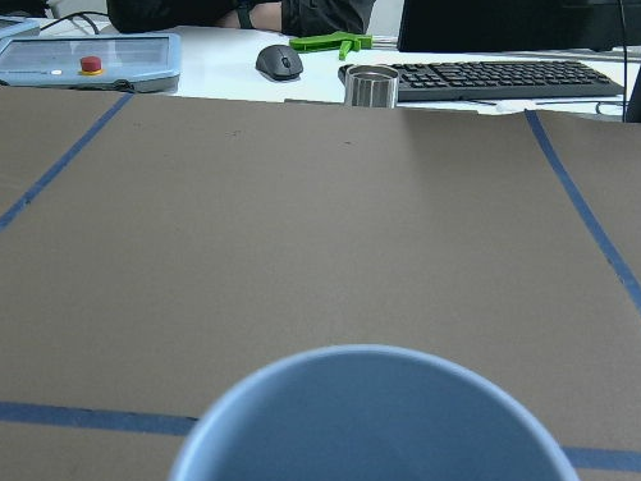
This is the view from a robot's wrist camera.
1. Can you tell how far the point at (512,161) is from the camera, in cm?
50.2
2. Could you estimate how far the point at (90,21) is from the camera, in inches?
45.1
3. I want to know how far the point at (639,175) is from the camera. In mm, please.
491
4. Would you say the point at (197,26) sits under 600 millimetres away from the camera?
nope
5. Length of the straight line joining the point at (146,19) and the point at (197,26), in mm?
116
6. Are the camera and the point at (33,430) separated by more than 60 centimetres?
nope
